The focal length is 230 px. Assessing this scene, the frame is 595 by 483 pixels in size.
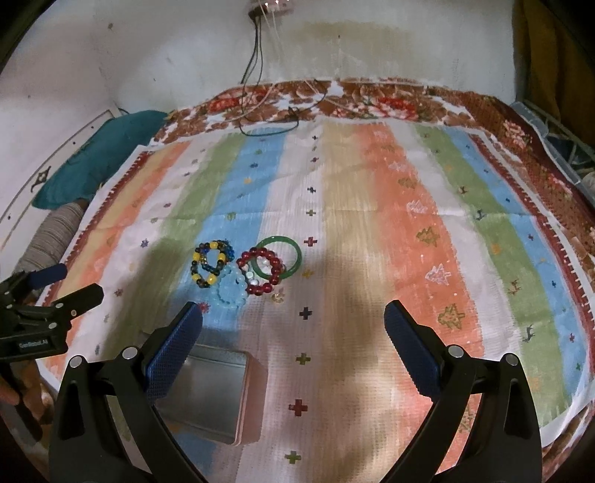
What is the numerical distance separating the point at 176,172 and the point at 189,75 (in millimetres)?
630

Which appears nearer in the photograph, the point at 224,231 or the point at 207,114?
the point at 224,231

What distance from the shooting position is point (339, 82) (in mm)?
721

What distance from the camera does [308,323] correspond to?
0.852ft

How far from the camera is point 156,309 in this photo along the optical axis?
289 mm

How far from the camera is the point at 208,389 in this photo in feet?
0.696

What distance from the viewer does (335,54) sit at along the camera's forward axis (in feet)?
2.196

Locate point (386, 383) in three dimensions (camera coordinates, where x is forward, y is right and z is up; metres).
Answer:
(0.198, 0.097, -0.151)

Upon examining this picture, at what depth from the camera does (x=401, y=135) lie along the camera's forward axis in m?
0.538

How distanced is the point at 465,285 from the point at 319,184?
310mm

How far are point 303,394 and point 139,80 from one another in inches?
54.43

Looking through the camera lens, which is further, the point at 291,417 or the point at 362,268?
the point at 362,268

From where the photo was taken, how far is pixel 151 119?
76.6 cm

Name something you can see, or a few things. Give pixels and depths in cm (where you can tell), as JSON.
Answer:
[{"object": "pale blue beaded bracelet", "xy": [231, 287]}, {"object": "open metal tin", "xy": [208, 394], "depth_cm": 20.8}, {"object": "green bangle", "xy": [280, 256]}, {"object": "red beaded bracelet", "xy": [262, 272]}]

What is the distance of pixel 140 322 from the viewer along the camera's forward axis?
0.897ft

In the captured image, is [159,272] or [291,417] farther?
[159,272]

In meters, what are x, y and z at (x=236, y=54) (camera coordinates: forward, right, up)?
(0.691, -0.253, 0.790)

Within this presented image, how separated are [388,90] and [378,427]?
961 mm
